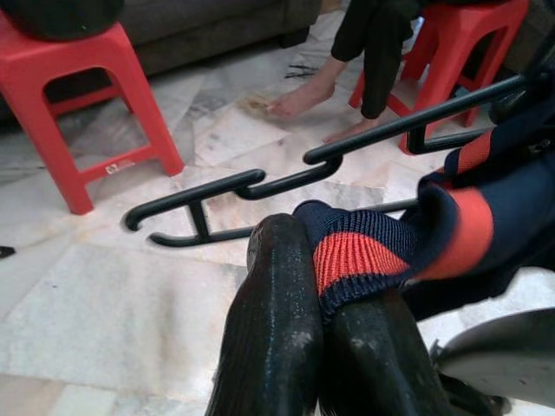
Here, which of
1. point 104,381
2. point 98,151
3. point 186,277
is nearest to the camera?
point 104,381

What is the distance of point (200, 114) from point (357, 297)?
1.23m

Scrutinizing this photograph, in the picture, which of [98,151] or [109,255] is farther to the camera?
[98,151]

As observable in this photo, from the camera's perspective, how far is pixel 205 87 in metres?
1.29

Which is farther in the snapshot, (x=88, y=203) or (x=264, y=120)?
(x=264, y=120)

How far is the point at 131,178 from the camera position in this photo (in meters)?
1.03

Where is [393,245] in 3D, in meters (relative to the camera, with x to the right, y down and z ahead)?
(0.022, 0.007, 0.069)

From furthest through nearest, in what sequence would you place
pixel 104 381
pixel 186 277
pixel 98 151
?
pixel 98 151
pixel 186 277
pixel 104 381

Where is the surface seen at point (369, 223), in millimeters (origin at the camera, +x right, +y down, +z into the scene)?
(18, 3, 71)

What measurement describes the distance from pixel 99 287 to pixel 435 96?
40.79 inches

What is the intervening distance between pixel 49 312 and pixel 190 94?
2.675 ft

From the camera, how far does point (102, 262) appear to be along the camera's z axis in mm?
880

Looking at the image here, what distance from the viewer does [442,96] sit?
1.01 metres

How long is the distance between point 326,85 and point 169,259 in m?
0.67

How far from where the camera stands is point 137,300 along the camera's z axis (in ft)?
2.73

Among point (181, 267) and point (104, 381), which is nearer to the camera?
point (104, 381)

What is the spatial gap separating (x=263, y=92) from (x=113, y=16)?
2.041 feet

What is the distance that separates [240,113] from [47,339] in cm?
85.0

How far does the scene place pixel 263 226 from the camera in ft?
0.28

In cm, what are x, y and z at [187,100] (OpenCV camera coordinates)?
(-32.5, -38.9, 124.0)

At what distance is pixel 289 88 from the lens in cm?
131.7

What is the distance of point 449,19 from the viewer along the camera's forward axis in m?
0.87

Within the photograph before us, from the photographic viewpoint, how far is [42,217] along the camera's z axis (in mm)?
939
